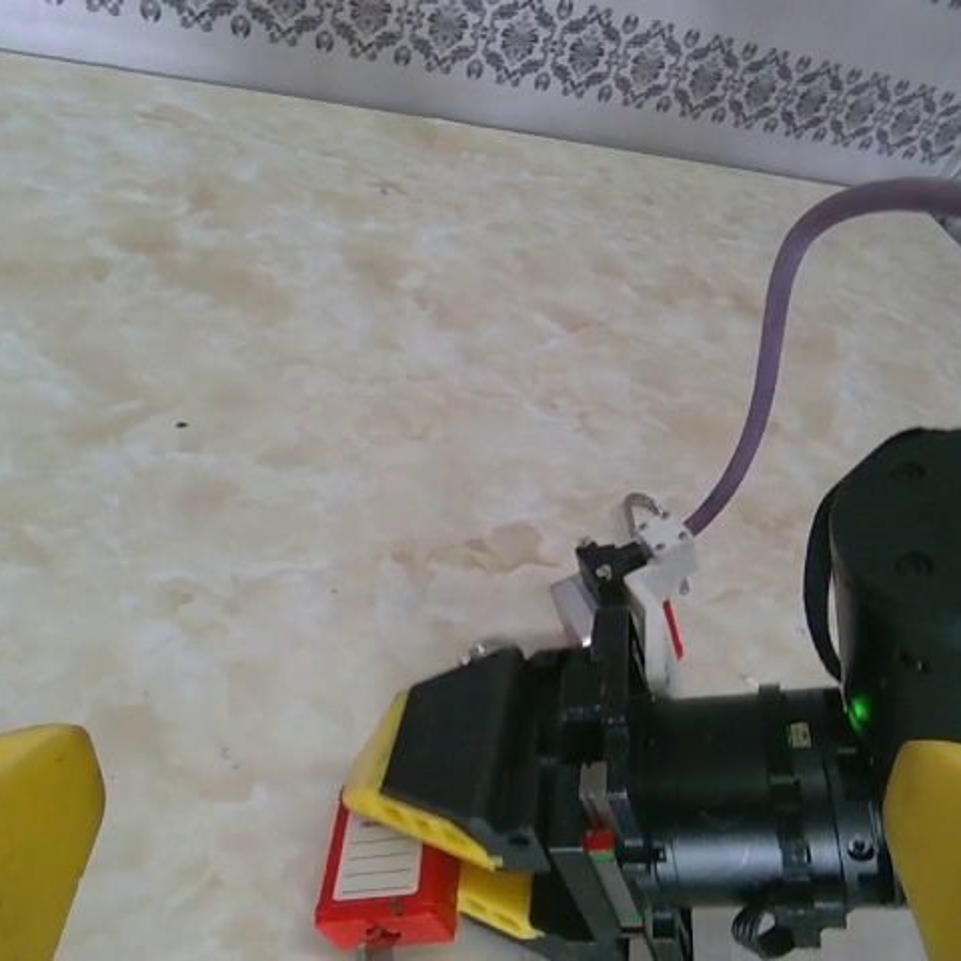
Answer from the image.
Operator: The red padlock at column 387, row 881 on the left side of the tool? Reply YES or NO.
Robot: YES
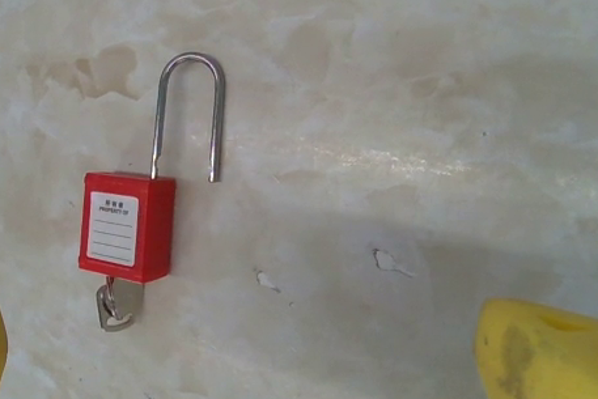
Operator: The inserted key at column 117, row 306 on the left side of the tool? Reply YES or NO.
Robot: YES
